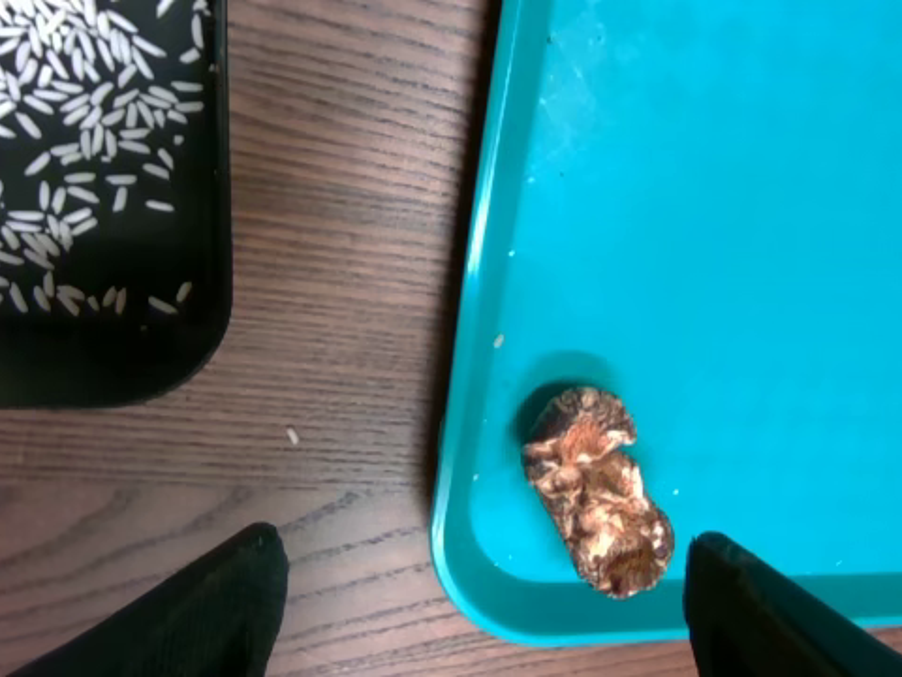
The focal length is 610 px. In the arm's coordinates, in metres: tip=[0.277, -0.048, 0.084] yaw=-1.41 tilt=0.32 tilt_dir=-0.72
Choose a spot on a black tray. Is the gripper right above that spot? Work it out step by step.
Black tray: at (8, 358)
Going straight down, the gripper lands at: (407, 378)
Error right in the picture ≈ -0.096 m
Error up in the picture ≈ 0.017 m
Picture right, in the arm's axes = (cos(yaw), sin(yaw)) = (cos(-1.41), sin(-1.41)) = (0.160, -0.987)
Picture up, in the arm's axes = (-sin(yaw), cos(yaw)) = (0.987, 0.160)
Move = error right · picture right + error up · picture up = -0.096 · (0.160, -0.987) + 0.017 · (0.987, 0.160) = (0.001, 0.097) m
New position = tip + move = (0.277, -0.048) + (0.001, 0.097) = (0.278, 0.049) m
Length of the move = √(0.001² + 0.097²) = 0.097 m
Lined up (within 0.02 m)? 0.097 ≥ 0.02, so no
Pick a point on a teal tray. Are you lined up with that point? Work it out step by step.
Teal tray: at (777, 252)
Going straight down, the gripper lands at: (407, 378)
Error right in the picture ≈ 0.123 m
Error up in the picture ≈ 0.037 m
Picture right, in the arm's axes = (cos(yaw), sin(yaw)) = (cos(-1.41), sin(-1.41)) = (0.160, -0.987)
Picture up, in the arm's axes = (-sin(yaw), cos(yaw)) = (0.987, 0.160)
Move = error right · picture right + error up · picture up = 0.123 · (0.160, -0.987) + 0.037 · (0.987, 0.160) = (0.056, -0.115) m
New position = tip + move = (0.277, -0.048) + (0.056, -0.115) = (0.333, -0.163) m
Length of the move = √(0.056² + (-0.115)²) = 0.128 m
Lined up (within 0.02 m)? 0.128 ≥ 0.02, so no
